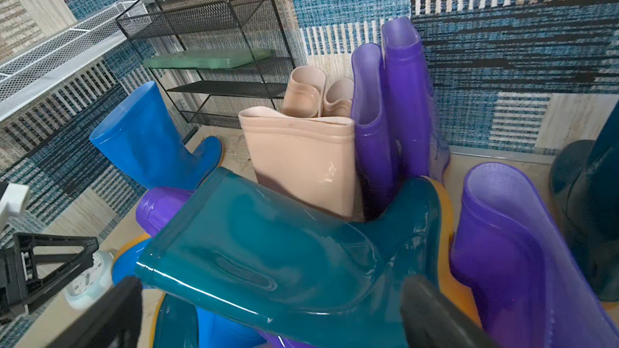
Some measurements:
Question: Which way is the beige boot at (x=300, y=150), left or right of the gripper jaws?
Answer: Right

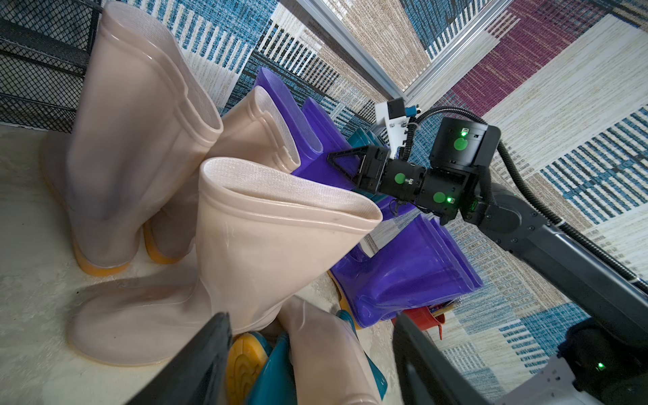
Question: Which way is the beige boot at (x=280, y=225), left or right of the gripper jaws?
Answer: Left

